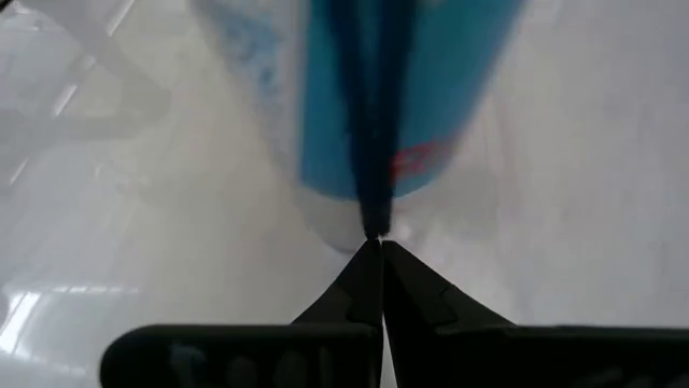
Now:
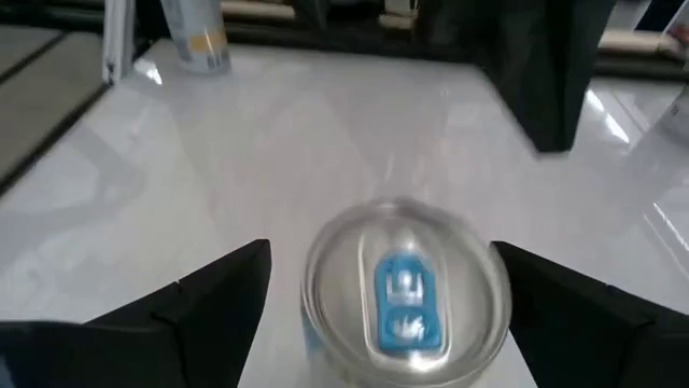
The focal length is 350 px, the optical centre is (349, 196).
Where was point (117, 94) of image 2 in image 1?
out of view
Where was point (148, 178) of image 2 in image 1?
[119, 32]
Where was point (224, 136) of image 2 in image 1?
out of view
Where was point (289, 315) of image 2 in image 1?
[264, 175]
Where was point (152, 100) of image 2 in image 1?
out of view
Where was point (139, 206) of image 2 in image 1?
[106, 62]
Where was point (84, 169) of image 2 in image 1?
[52, 27]
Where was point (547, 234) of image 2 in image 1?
[648, 74]
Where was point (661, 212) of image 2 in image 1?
out of view
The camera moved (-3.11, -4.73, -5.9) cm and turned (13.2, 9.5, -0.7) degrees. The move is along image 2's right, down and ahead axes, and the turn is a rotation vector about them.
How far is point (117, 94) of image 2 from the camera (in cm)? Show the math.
Same point in image 1: out of view, so can't triangulate
Depth ≈ 37.8 cm
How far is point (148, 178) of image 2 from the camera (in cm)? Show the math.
Same point in image 1: (119, 32)
Lens distortion: small
Corrected for the turn = (119, 32) rotated by (-13.2, -9.5, 0.7) degrees = (51, 105)
Parallax in x = 51 - 148 = -97 px
Pixels from centre = 51 - 349 = -298 px
Depth = (focal length · move right - pixels from centre · move ahead) / parallax = (350 · (-3.11) - (-298) · (-5.9)) / (-97) = (-1088.5 - 1758.2) / (-97) = -2846.7 / (-97) = 29.3 cm
